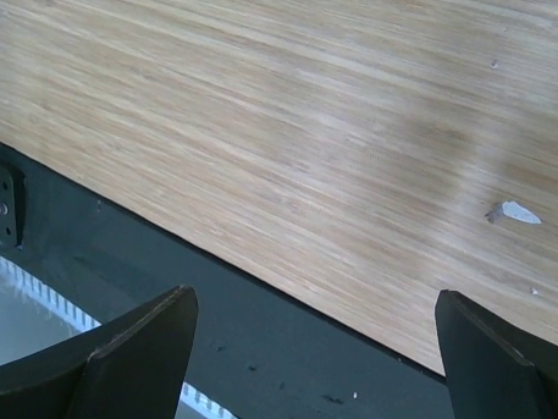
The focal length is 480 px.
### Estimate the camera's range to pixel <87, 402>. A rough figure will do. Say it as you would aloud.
eight centimetres

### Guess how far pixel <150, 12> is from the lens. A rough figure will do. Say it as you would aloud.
twenty-eight centimetres

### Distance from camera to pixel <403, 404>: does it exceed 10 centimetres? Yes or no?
yes

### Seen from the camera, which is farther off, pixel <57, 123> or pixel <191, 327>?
pixel <57, 123>

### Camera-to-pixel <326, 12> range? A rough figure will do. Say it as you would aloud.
twenty-two centimetres

